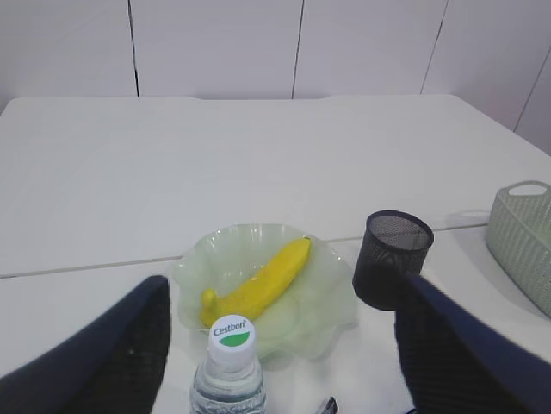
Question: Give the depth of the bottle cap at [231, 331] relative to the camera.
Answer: around 0.293 metres

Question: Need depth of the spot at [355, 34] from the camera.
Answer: around 1.099 metres

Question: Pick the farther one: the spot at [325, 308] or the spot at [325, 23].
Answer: the spot at [325, 23]

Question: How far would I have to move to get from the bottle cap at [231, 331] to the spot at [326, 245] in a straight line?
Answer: around 0.294 metres

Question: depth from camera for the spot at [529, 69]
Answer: around 1.291 metres

